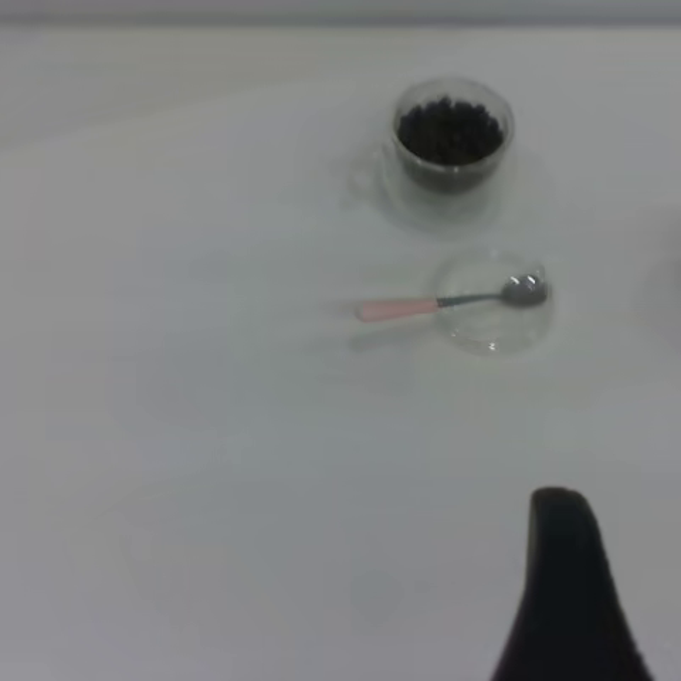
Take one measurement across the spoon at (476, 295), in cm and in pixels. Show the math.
Actual size ≈ 13.3 cm
Edges: (358, 307), (548, 289)
Size in the image = √((548 − 358)² + (307 − 289)²) = 191 px
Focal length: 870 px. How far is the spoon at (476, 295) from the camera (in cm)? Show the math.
Depth = focal length × actual size ÷ size in the image = 870 × 13.3 ÷ 191 = 60.6 cm
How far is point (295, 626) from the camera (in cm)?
49.9
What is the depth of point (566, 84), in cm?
70.9
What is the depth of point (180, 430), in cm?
55.3
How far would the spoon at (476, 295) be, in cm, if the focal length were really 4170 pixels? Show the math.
Depth = focal length × actual size ÷ size in the image = 4170 × 13.3 ÷ 191 = 290.4 cm
